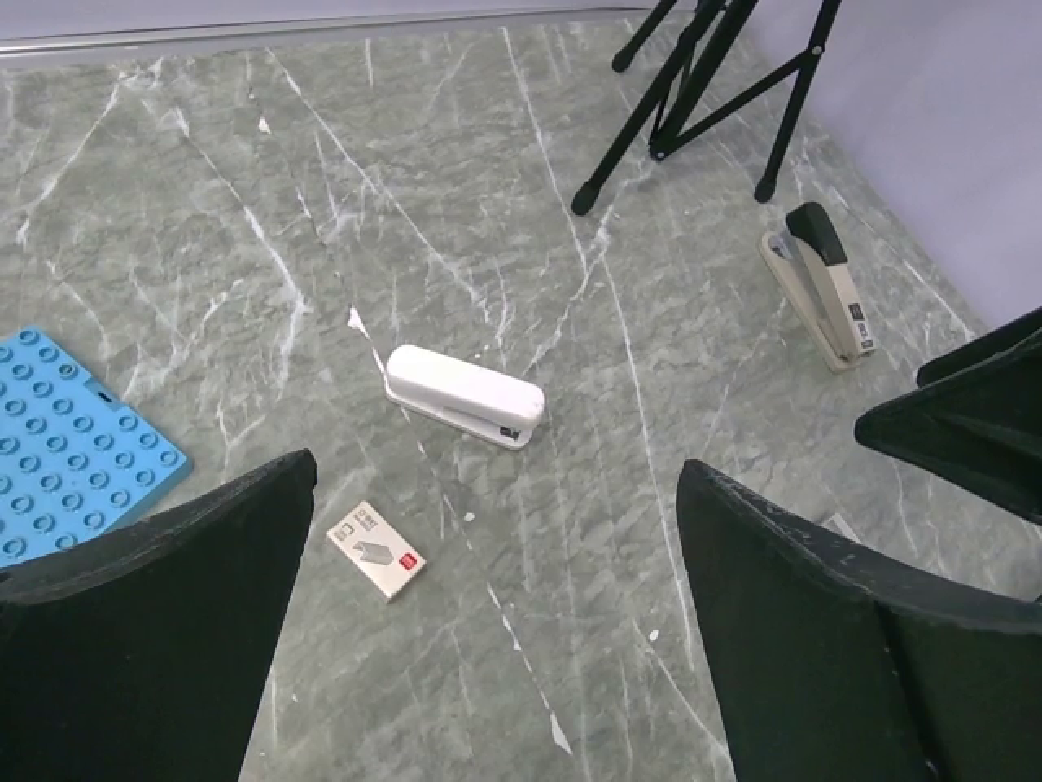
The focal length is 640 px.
Guess the length of the closed stapler at (464,396).
Answer:
around 10.5cm
Depth to the closed stapler at (464,396), please.
Answer:
around 40.4cm
Estimate the camera's range to the blue studded plate at (74,448).
Answer:
around 35.1cm
